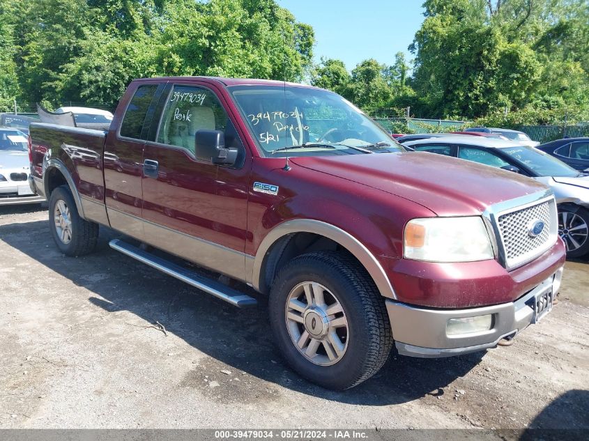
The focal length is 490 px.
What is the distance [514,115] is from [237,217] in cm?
2835

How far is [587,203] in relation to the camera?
639 centimetres

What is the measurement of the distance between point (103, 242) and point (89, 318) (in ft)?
8.40

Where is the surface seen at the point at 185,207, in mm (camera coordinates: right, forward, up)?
(-888, 4039, 108)

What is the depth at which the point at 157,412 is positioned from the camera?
296 cm

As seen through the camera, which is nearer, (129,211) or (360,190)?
(360,190)

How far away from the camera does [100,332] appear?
4.01 meters

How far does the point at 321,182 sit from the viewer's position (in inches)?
125

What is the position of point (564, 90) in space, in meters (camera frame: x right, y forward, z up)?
(21.24, 38.94, 10.21)

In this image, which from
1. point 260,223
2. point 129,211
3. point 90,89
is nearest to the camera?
point 260,223

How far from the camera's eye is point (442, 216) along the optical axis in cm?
278

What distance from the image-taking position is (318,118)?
4.16 m

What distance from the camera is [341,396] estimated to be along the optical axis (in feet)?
10.4

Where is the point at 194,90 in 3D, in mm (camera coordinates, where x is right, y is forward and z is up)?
(-852, 4227, 1114)

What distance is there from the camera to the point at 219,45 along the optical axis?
2184 centimetres

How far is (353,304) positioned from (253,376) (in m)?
0.97

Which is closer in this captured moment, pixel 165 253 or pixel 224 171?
pixel 224 171

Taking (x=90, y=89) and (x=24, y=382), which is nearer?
(x=24, y=382)

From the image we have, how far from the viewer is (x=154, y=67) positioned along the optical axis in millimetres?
23141

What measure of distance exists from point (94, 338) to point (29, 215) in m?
5.47

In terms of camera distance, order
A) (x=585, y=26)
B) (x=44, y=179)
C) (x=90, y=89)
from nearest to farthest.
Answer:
(x=44, y=179)
(x=90, y=89)
(x=585, y=26)

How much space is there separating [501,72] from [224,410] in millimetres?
37455

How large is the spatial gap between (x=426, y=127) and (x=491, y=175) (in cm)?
2379
